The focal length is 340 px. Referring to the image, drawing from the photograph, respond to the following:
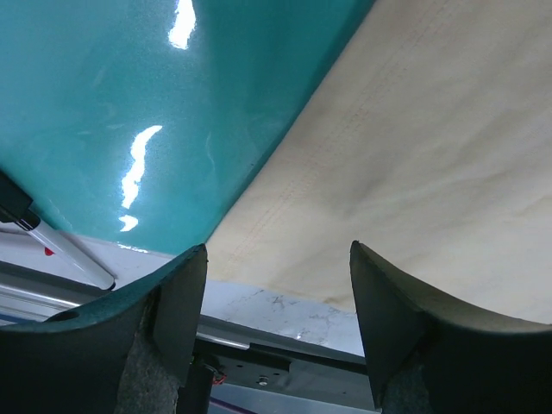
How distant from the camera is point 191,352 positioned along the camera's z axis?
12.1cm

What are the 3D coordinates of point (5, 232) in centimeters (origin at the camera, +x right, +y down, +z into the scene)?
(-15.6, 1.4, 19.0)

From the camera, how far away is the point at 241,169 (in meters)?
0.142

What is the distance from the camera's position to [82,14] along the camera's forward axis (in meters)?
0.098

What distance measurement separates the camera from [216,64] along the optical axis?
10.8 centimetres

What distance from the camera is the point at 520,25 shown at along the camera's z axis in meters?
0.095

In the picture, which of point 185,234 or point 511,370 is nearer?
point 511,370

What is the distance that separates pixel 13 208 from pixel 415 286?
17.6 cm

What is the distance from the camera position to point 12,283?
8.86 inches

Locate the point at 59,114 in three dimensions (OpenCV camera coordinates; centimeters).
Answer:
(-8.3, -3.5, 12.5)

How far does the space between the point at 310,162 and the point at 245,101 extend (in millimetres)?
36

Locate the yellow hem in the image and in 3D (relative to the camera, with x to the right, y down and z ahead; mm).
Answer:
[414, 172], at (55, -15, 139)

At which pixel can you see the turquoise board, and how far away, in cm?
[129, 103], 12.0 cm

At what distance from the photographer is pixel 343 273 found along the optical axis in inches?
7.93

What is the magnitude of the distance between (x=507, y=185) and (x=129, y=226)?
18.0cm

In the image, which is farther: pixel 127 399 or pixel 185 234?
pixel 185 234

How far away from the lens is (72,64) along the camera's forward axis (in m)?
0.110

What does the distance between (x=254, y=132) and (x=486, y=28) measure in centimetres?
7.9

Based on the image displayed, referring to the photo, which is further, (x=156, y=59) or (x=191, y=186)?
(x=191, y=186)
